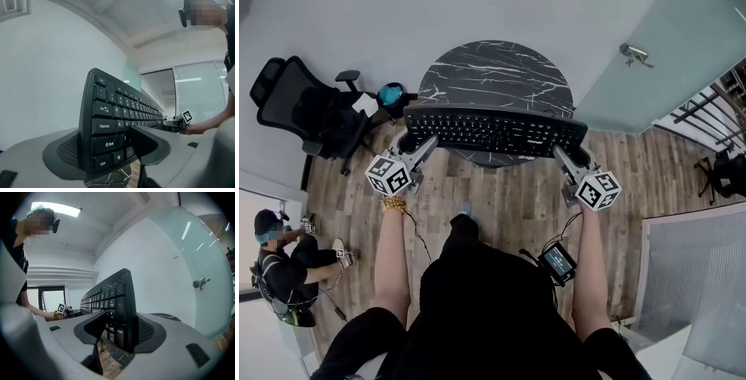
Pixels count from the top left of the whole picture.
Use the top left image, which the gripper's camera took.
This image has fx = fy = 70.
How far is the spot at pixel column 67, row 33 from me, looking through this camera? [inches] The depth is 26.4 in.
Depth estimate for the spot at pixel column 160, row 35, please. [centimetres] Maybe 171.8 cm.
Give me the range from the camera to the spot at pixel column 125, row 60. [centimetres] Depth: 166.9 cm.
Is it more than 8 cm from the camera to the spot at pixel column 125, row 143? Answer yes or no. yes
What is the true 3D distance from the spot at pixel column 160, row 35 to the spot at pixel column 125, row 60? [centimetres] About 152.2 cm, straight-line.
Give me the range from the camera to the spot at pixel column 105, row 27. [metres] It's roughly 1.459 m from the lens.
